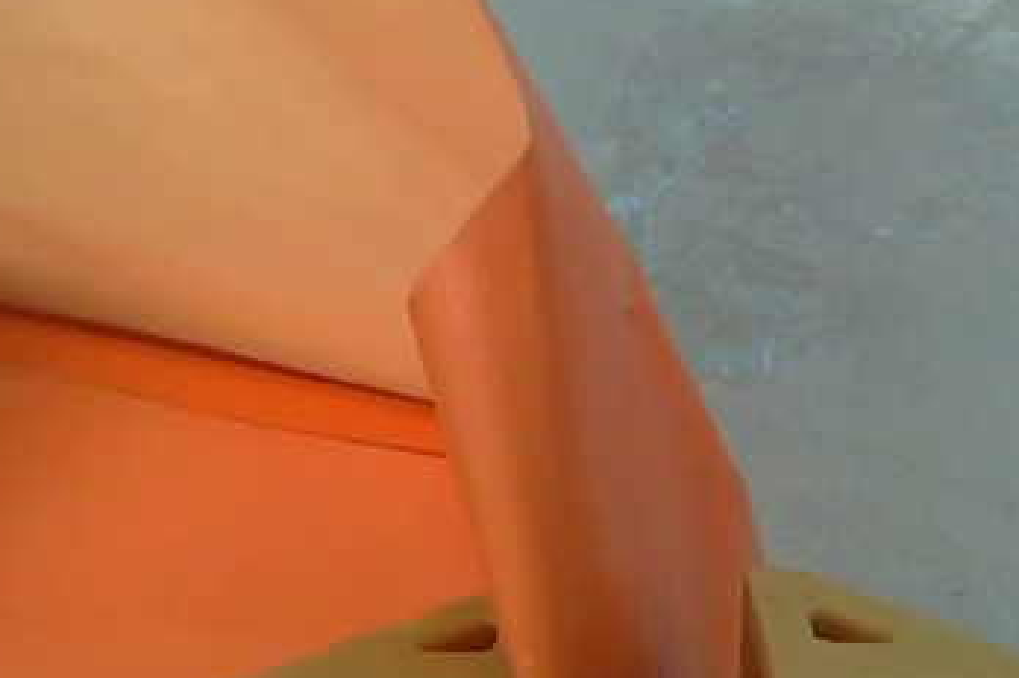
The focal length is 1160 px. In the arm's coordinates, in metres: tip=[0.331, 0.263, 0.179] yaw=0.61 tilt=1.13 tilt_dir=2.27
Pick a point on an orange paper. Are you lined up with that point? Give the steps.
Orange paper: pixel (145, 174)
Going straight down, the gripper lands at: (659, 630)
Offset right in the image ~ -0.054 m
Offset up in the image ~ 0.048 m
Image right, in the arm's axes = (cos(yaw), sin(yaw)) = (cos(0.61), sin(0.61)) = (0.820, 0.573)
Image up, in the arm's axes = (-sin(yaw), cos(yaw)) = (-0.573, 0.820)
Move = offset right * image right + offset up * image up = -0.054 * (0.820, 0.573) + 0.048 * (-0.573, 0.820) = (-0.072, 0.008) m
Target = tip + move = (0.331, 0.263) + (-0.072, 0.008) = (0.259, 0.271) m
Distance to move = sqrt((-0.072)**2 + 0.008**2) = 0.072 m
Lined up (within 0.02 m)? 0.072 >= 0.02, so no
